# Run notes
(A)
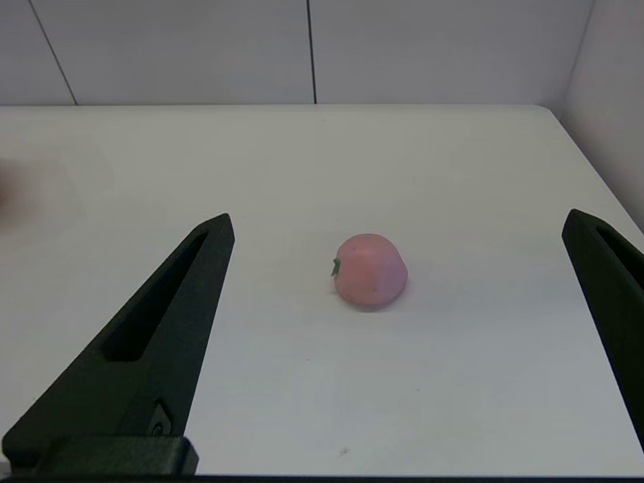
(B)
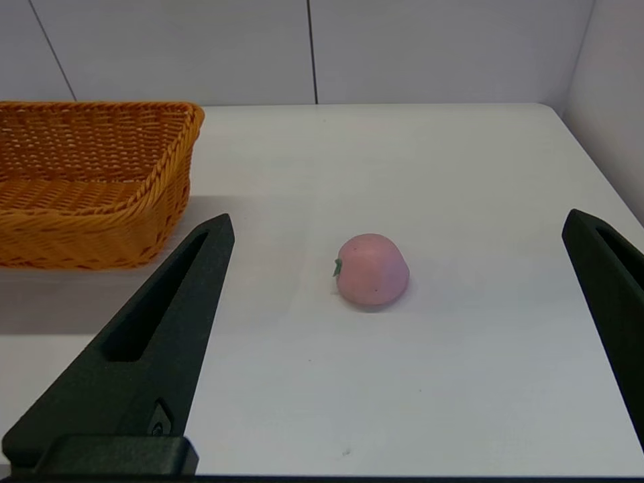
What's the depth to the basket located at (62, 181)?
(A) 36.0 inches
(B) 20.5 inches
(B) 20.5 inches
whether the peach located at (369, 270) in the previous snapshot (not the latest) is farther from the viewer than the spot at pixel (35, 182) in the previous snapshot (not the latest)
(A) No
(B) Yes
(A) No
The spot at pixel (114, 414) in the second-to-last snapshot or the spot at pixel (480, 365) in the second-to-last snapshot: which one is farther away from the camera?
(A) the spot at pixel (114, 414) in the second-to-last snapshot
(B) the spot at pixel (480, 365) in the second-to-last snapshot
(B) the spot at pixel (480, 365) in the second-to-last snapshot
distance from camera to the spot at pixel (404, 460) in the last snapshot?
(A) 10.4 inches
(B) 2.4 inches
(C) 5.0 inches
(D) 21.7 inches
(A) 10.4 inches
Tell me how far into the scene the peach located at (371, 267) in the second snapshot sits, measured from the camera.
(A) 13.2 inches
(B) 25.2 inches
(A) 13.2 inches
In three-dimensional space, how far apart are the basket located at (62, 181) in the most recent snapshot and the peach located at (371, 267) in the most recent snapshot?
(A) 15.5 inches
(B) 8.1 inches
(A) 15.5 inches
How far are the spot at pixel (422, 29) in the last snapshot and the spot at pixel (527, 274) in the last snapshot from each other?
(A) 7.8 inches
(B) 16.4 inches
(B) 16.4 inches
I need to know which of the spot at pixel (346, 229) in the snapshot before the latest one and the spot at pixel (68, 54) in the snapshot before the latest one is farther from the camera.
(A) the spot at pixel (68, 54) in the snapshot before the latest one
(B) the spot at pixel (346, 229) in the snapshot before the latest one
(A) the spot at pixel (68, 54) in the snapshot before the latest one
